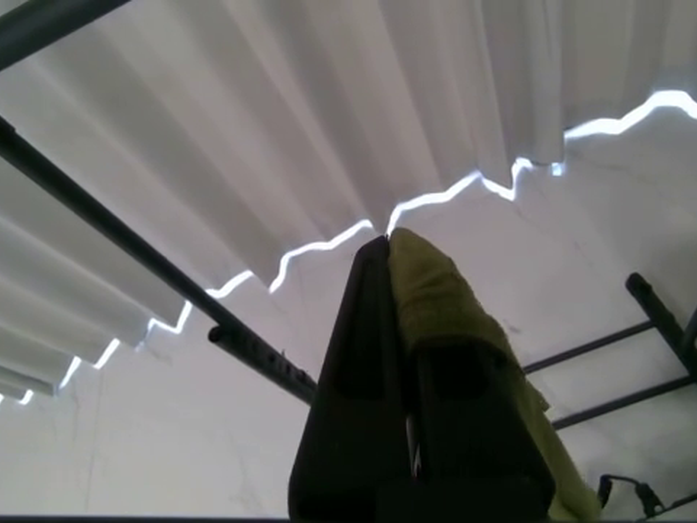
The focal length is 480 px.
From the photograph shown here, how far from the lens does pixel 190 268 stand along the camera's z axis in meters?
1.532

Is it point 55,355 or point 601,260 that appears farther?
point 55,355

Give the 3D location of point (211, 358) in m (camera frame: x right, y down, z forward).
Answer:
(-0.443, 0.313, 1.522)

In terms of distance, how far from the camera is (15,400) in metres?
1.748

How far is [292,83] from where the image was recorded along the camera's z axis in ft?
3.638

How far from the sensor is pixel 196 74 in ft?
3.493

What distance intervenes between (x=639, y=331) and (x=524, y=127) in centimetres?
62.8

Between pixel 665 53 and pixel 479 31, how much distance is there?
2.093 ft

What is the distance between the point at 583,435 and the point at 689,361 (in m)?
0.281

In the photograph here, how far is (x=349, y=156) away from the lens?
131.4cm

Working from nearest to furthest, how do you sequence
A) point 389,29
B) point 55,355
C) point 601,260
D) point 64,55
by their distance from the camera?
point 64,55 → point 389,29 → point 601,260 → point 55,355

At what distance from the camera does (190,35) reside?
99.1cm

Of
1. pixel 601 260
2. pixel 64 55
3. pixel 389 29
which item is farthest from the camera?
pixel 601 260

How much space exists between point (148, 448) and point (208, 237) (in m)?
0.670

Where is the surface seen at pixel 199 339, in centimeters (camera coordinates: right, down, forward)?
(-49.9, 26.1, 158.0)

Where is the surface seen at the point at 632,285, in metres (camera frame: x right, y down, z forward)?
(0.701, 0.059, 1.149)

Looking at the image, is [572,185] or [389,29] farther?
[572,185]

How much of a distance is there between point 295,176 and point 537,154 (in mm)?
735

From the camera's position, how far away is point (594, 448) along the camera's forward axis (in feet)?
3.348

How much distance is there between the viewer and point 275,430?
1.315m

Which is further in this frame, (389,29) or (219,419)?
(219,419)

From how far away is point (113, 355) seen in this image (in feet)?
5.552

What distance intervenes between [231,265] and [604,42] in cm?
125.6
